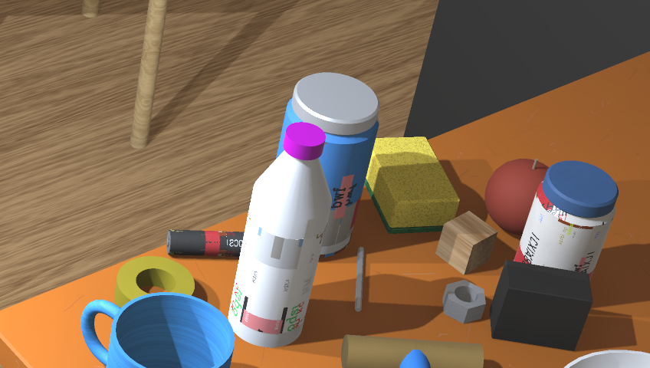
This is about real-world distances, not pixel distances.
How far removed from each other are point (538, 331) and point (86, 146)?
1.324 metres

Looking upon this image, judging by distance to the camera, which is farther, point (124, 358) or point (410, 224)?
point (410, 224)

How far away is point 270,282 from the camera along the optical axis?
48.55 inches

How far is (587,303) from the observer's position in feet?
4.283

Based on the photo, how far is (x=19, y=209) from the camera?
236.6 cm

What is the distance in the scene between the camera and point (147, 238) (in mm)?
2369

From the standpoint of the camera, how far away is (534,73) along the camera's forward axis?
2.417m

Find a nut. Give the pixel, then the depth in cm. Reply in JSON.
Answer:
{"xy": [464, 301], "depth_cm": 133.6}

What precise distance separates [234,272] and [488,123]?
1.204 feet

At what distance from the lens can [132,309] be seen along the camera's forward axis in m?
1.168

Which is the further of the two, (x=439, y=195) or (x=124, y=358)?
(x=439, y=195)

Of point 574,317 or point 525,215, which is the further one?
point 525,215

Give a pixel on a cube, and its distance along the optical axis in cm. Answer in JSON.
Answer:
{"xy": [466, 242], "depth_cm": 137.6}

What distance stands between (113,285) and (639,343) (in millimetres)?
445

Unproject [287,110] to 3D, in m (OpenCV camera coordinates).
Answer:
(-0.030, -0.060, 1.314)

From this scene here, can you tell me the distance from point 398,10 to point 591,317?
67.29 inches

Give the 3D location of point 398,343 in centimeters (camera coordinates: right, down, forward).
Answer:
(5.8, 12.5, 126.6)

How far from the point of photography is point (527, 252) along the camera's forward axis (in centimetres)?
135.7

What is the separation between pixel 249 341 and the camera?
127.3 cm
